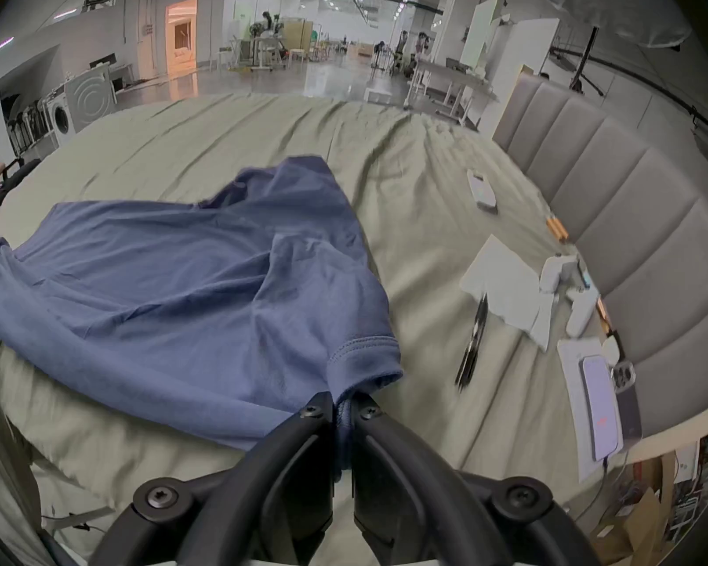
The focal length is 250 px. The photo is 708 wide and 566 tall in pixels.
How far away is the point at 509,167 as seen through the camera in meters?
0.635

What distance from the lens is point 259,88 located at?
2729mm

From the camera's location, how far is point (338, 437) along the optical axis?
0.087 meters

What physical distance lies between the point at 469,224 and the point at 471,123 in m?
3.535

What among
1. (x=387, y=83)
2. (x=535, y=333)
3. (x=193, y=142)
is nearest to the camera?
(x=535, y=333)

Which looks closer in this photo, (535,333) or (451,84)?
(535,333)

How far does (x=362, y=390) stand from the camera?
0.336 feet

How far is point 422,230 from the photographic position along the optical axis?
0.358 metres

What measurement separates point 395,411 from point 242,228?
0.257m

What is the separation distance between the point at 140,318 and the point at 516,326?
43.4cm

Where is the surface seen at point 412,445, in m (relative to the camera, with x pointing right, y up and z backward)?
(0.019, -0.050, -0.065)

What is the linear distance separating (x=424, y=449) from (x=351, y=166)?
458 mm

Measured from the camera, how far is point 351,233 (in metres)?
0.310

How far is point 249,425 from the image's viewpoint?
0.498 feet

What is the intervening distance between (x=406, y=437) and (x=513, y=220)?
20.50 inches

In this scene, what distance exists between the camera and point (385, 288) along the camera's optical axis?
282mm

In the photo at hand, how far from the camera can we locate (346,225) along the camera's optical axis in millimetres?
317

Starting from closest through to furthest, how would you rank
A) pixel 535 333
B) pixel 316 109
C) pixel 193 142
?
pixel 535 333
pixel 193 142
pixel 316 109

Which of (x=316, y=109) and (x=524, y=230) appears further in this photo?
(x=316, y=109)

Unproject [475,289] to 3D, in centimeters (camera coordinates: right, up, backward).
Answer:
(16.1, -0.7, -30.8)

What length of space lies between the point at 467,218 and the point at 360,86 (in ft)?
13.939

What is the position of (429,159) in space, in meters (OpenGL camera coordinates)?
(0.178, 0.291, -0.525)
